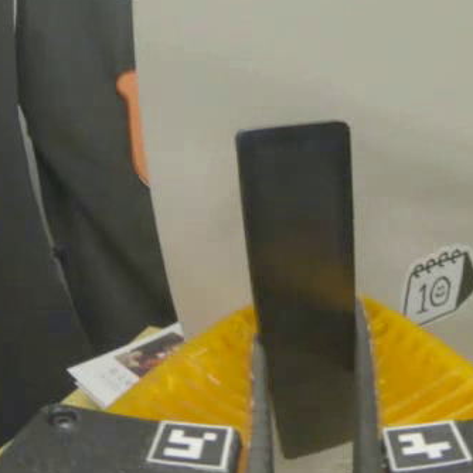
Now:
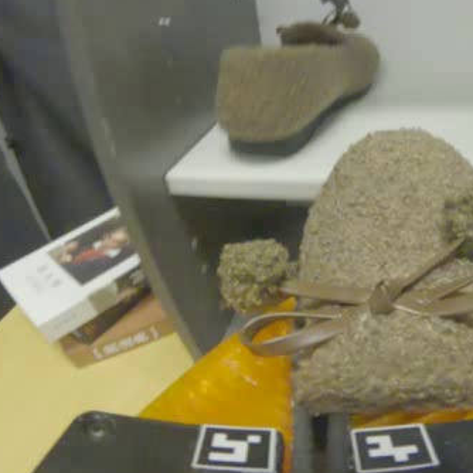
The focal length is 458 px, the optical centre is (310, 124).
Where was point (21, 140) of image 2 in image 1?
[68, 252]
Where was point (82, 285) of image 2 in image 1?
hidden
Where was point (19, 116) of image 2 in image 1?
[71, 232]
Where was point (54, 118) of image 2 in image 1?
[107, 239]
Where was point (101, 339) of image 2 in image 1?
hidden
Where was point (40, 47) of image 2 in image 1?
[100, 176]
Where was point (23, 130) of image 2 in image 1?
[74, 244]
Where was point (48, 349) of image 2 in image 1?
hidden
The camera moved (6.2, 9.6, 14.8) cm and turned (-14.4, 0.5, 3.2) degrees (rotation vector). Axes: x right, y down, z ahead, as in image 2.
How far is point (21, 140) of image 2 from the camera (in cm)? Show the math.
In image 1: (68, 252)
Lens distortion: too large to triangulate
Depth ~ 84.0 cm
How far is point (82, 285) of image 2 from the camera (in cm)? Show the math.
In image 1: hidden, so can't triangulate
Depth ~ 47.2 cm
